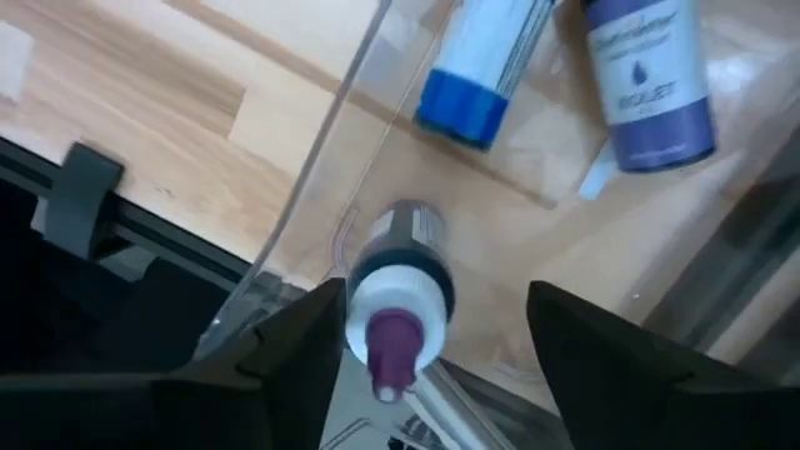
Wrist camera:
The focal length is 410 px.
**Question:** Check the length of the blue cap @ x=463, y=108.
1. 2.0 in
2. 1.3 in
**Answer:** 2.

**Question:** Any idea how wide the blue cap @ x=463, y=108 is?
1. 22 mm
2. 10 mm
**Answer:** 1.

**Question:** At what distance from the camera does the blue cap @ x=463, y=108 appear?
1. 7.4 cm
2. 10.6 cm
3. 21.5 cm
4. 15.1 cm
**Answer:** 4.

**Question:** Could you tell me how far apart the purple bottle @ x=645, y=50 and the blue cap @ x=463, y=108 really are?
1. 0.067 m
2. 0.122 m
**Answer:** 1.

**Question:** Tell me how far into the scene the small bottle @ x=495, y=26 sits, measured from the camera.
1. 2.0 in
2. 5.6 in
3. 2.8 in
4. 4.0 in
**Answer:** 2.

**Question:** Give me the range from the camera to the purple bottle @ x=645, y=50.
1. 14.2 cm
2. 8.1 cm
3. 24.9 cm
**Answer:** 1.

